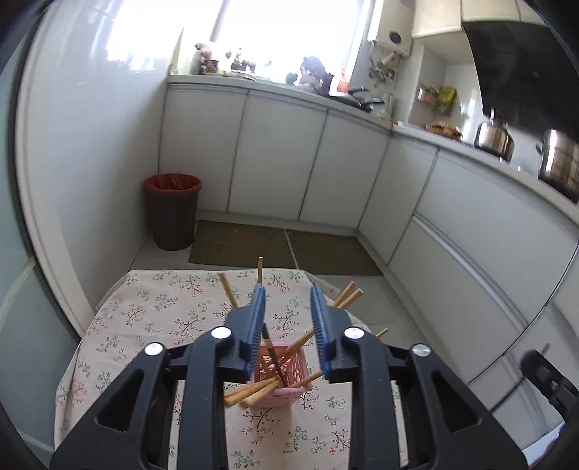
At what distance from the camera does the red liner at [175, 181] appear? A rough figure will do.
94 centimeters

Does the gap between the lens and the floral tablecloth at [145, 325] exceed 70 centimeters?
nope

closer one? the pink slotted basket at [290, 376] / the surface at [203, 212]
the pink slotted basket at [290, 376]

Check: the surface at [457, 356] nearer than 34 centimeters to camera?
nope

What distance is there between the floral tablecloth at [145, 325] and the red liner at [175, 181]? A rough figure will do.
79 centimeters

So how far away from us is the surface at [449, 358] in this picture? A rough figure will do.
60 centimeters

